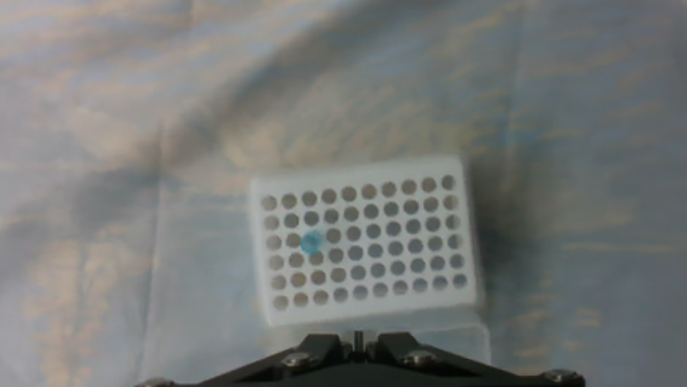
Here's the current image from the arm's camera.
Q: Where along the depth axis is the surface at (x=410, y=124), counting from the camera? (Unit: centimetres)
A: 38.5
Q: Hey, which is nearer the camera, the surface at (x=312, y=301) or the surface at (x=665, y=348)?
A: surface at (x=312, y=301)
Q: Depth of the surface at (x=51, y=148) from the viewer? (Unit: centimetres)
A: 39.4
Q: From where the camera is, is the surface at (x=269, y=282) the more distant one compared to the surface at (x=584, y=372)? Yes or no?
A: No.
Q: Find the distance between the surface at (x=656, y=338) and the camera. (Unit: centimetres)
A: 38.9
